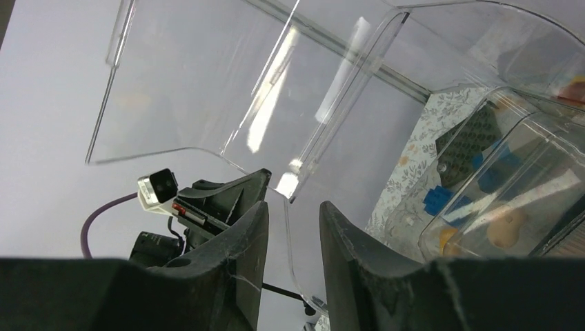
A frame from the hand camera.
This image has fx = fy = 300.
Between the spot at (499, 191) and the spot at (128, 109), how much farther out is the latter? Answer in a sentence. Answer: Taking the spot at (499, 191) as the reference, the spot at (128, 109) is farther away by 25 centimeters.
In this picture, how far from the camera is the spot at (291, 187)? Answer in a sentence. Answer: Relative to the camera, the spot at (291, 187) sits at a depth of 36 centimeters.
The spot at (256, 108) — depth? Answer in a sentence. Answer: The spot at (256, 108) lies at roughly 74 centimeters from the camera.
distance camera the spot at (162, 28)
Use a full sentence. Answer: The distance between the camera and the spot at (162, 28) comes out to 66 centimeters.
How far is the spot at (546, 224) from me, looking through this camera? Tell me briefly. Answer: The depth of the spot at (546, 224) is 37 centimeters.
Estimate how far the spot at (499, 191) lies from the spot at (128, 109) in the physical scene. Answer in a sentence. Answer: The 3D distance between the spot at (128, 109) and the spot at (499, 191) comes to 74 centimeters.
What's the distance from my viewpoint to the spot at (294, 124)? Answer in a sentence. Answer: In camera coordinates, the spot at (294, 124) has a depth of 76 centimeters.
